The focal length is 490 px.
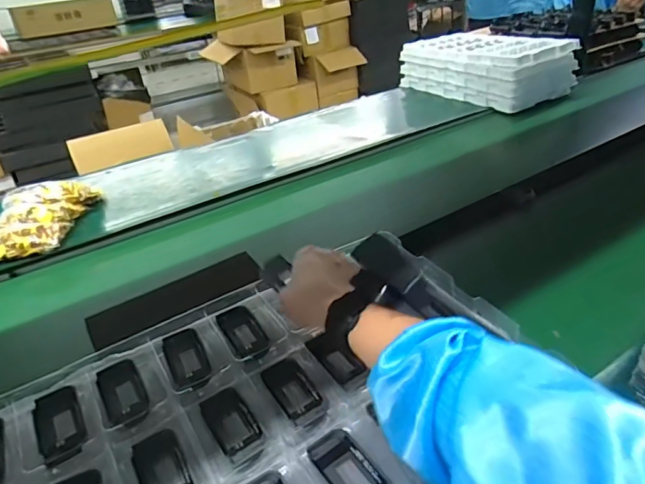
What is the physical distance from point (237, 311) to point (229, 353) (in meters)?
0.06

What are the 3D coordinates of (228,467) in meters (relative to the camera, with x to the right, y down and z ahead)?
(-0.074, 0.178, 0.403)

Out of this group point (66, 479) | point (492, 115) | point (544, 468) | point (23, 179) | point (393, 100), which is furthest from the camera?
point (23, 179)

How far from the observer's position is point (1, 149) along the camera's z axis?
233.1 cm

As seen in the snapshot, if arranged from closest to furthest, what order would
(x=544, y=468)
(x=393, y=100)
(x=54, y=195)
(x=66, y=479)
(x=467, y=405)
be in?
(x=544, y=468), (x=467, y=405), (x=66, y=479), (x=54, y=195), (x=393, y=100)

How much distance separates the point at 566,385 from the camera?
0.27 metres

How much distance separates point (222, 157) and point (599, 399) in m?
0.98

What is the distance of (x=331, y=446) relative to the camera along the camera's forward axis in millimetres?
410

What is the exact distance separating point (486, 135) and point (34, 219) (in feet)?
3.25

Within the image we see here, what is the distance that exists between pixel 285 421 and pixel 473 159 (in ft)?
3.07

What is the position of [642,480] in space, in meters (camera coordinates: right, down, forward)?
(0.146, 0.108, 0.223)

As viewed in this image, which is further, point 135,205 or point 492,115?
point 492,115

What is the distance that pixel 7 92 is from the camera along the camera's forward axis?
2263 millimetres

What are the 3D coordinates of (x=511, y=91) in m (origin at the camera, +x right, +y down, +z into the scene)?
(0.479, -0.381, 1.201)

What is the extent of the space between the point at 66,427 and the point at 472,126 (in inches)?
41.65

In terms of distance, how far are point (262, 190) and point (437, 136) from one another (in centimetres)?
43.6

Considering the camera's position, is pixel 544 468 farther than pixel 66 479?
No

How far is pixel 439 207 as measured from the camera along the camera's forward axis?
116.6 cm

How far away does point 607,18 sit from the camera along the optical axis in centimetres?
145.2

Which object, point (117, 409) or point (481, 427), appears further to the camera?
point (117, 409)

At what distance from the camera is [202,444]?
1.359ft

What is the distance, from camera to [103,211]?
0.97 m

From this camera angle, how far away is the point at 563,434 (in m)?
0.25
